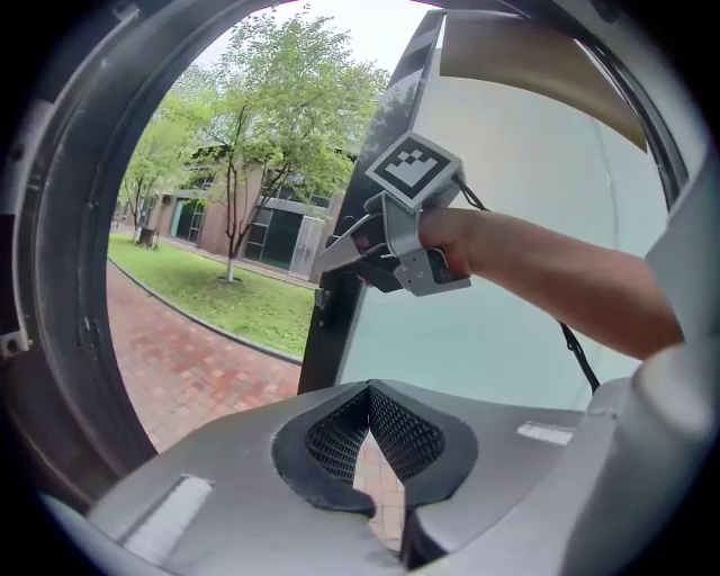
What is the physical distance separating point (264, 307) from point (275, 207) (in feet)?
19.172

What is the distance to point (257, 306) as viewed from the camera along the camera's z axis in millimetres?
2718

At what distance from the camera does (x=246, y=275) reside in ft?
15.248

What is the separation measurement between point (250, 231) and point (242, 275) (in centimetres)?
357.1

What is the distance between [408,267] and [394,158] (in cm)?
10.6

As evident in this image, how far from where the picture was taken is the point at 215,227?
488.4cm

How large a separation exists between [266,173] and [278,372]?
4.433 metres

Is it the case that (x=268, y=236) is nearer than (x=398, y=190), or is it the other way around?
(x=398, y=190)

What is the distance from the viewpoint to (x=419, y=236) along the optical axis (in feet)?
0.468

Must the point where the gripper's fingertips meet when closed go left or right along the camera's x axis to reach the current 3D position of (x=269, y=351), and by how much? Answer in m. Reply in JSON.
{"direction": "left", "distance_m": 1.033}

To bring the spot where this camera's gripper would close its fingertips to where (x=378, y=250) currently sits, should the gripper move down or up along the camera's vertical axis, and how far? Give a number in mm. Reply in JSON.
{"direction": "up", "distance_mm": 94}

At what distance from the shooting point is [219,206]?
15.522ft

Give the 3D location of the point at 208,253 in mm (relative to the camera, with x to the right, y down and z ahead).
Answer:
(-5843, -1318, 5017)

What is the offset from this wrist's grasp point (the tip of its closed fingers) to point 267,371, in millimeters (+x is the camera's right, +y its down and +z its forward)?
(-917, 735, 1270)

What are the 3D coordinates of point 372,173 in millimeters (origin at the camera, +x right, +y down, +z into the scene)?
(9, -110, 144)

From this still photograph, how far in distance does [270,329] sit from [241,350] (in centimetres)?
63.3

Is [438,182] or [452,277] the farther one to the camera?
[452,277]

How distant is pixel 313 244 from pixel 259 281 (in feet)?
9.981

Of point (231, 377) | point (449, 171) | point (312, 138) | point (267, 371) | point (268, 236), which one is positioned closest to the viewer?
point (449, 171)

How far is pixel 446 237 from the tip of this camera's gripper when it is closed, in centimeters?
12.7

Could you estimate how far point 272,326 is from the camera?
222.3 centimetres

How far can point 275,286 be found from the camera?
174.65 inches

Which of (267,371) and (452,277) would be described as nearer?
(452,277)

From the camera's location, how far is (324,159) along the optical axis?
246.5 cm

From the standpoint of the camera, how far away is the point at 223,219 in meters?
4.831

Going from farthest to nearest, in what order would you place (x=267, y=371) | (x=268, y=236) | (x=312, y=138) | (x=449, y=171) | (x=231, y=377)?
1. (x=268, y=236)
2. (x=312, y=138)
3. (x=267, y=371)
4. (x=231, y=377)
5. (x=449, y=171)

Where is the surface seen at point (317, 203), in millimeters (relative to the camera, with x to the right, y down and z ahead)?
(-1850, -3472, 6316)
